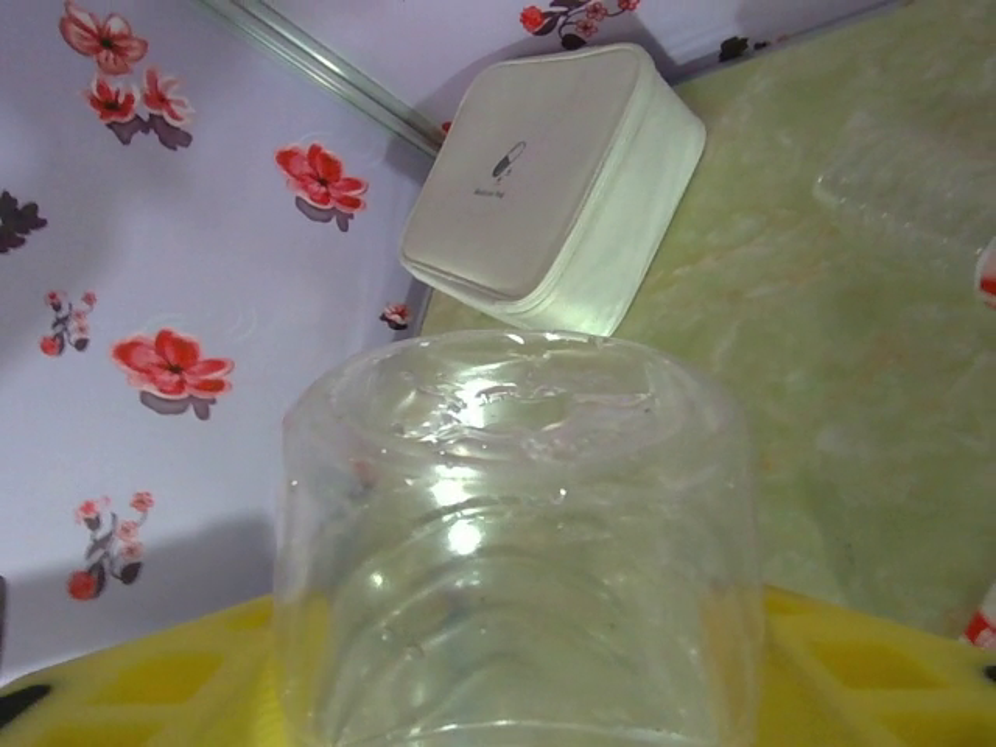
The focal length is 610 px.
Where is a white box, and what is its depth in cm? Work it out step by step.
Pixel: (557, 179)
Edges: (494, 316), (620, 44)
Apparent size = √((620 − 494)² + (316 − 44)²) = 300 px
Real size ≈ 23.3 cm
Distance from the camera = focal length × real size / apparent size = 610 × 23.3 / 300 = 47.4 cm
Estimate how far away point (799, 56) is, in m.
0.46
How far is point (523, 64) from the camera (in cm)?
56.4
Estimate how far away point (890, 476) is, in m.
0.33
